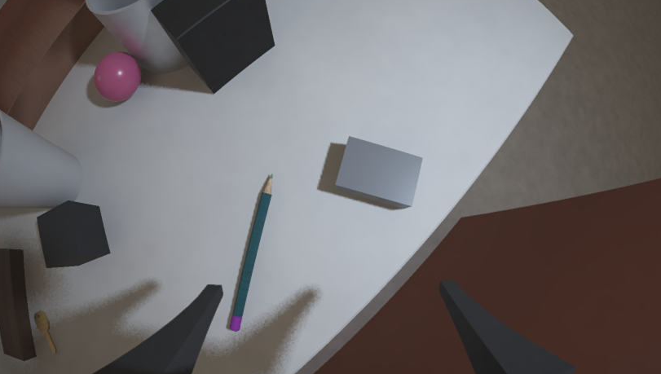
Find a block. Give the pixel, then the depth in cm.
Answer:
[378,173], 21.5 cm

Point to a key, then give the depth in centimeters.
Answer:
[44, 327], 20.0 centimeters

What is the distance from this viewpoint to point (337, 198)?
23.2 cm

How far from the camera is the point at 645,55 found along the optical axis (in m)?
1.213

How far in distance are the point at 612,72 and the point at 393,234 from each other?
1.819 m

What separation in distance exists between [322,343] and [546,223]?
20.25 inches

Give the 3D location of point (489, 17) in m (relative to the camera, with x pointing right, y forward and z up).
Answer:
(0.158, 0.265, 0.169)

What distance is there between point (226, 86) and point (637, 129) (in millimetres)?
1904

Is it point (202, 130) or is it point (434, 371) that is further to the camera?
point (434, 371)

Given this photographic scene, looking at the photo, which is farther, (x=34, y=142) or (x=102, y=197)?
(x=102, y=197)

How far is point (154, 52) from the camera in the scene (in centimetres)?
21.0

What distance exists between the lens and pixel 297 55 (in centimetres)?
24.9

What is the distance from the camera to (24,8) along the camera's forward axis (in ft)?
0.806

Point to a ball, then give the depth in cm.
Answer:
[117, 76], 20.3 cm

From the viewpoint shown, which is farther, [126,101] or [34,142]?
[126,101]

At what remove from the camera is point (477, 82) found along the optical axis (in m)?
0.251

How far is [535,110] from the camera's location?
1.093 m

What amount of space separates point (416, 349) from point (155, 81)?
0.622 m

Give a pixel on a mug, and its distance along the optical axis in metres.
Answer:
[137,26], 0.175 metres

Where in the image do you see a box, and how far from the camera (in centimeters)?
(217, 30), 18.2 centimeters

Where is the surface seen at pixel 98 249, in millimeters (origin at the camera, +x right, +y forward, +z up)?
(-180, 203, -49)

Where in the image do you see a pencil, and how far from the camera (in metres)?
(251,257), 0.216 metres

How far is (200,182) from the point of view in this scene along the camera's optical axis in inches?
9.05
